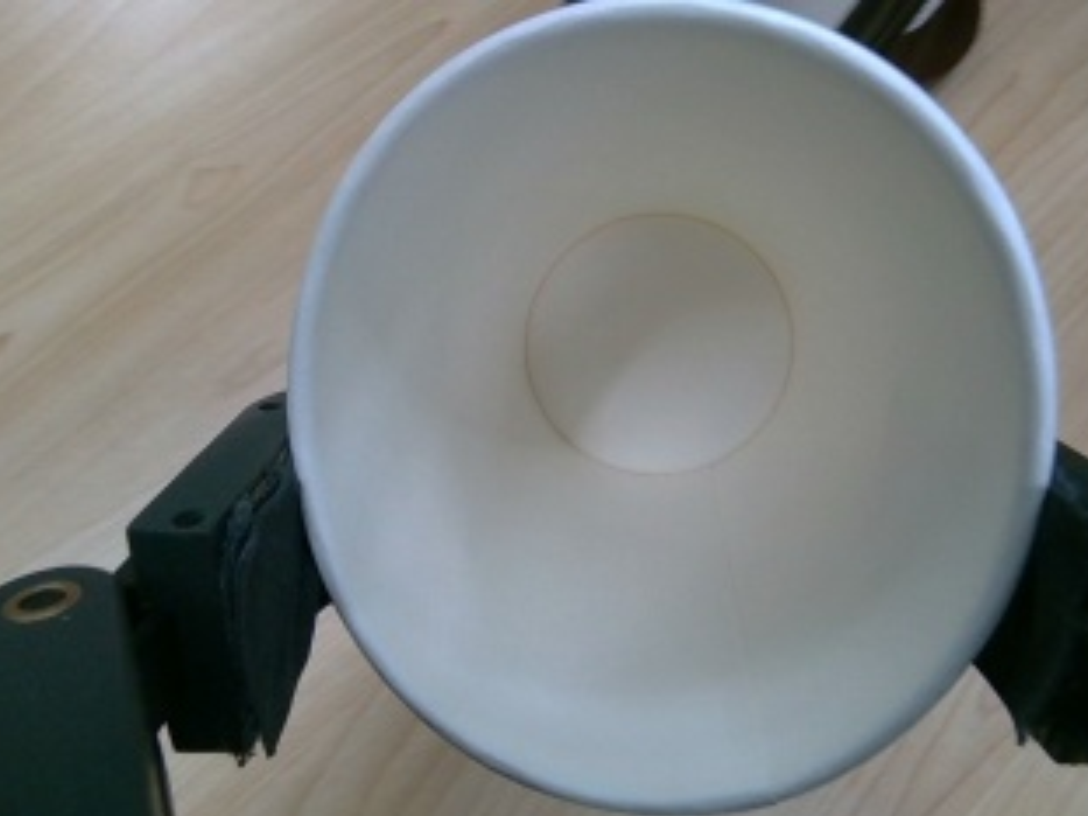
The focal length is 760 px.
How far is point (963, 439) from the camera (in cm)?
8.3
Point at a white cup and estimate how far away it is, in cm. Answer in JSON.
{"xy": [676, 344], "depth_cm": 12.7}
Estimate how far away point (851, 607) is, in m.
0.088
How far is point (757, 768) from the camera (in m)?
0.079
